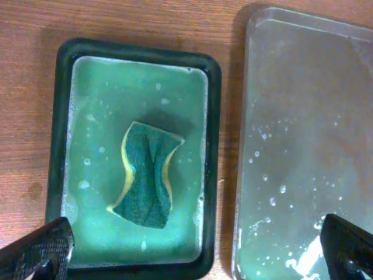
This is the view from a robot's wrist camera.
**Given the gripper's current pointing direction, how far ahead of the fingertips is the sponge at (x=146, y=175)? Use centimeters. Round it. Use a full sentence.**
The gripper's remaining advance to be level with the sponge at (x=146, y=175) is 18 centimeters.

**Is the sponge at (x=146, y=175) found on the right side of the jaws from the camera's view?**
No

